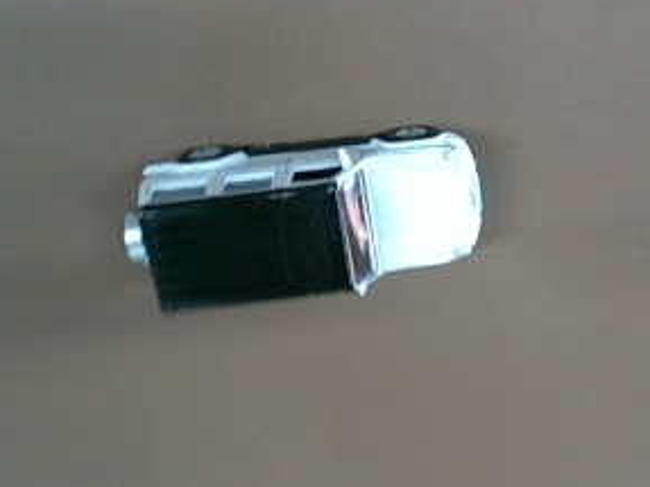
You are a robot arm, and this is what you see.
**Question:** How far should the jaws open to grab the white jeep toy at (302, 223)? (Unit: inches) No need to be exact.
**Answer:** 2

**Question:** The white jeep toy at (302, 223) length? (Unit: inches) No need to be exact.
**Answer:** 5

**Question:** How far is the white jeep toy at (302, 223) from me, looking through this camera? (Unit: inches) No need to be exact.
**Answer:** 12

